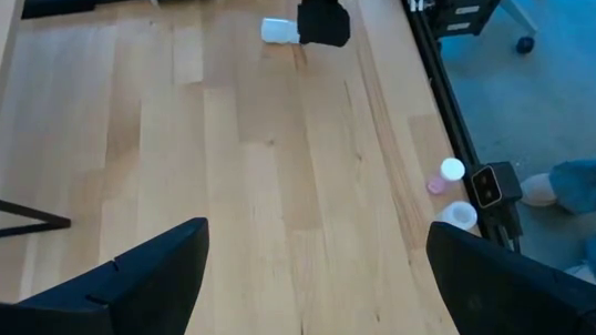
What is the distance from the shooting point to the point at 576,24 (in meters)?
1.641

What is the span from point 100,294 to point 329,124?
1.506 feet

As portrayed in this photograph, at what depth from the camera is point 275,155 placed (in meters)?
0.487

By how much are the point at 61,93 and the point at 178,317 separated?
57.7 centimetres

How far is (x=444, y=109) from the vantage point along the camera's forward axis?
0.513 m

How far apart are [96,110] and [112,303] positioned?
0.543 metres

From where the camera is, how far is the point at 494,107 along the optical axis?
146.7 centimetres

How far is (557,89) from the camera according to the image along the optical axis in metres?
1.501

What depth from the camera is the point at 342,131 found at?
0.501m

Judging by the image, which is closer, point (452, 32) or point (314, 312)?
point (314, 312)

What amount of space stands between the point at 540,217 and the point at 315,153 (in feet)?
3.831

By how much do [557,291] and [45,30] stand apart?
744 mm

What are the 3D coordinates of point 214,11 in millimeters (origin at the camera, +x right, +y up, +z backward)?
(-140, 260, -596)

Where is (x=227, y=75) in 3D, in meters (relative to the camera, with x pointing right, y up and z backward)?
(-0.107, 0.138, -0.543)

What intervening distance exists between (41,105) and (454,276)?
2.033 ft

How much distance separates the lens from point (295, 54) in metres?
0.557

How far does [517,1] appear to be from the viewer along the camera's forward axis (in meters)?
1.702

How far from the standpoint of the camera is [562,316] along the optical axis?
0.197ft

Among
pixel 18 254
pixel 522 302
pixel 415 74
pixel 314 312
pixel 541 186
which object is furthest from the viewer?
pixel 541 186

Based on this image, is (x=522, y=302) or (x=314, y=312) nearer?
(x=522, y=302)

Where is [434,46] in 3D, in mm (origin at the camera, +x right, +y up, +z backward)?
(209, 186, -558)

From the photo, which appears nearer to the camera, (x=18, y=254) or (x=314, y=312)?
(x=314, y=312)

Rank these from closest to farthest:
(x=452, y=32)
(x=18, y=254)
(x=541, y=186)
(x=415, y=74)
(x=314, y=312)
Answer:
1. (x=314, y=312)
2. (x=18, y=254)
3. (x=415, y=74)
4. (x=452, y=32)
5. (x=541, y=186)
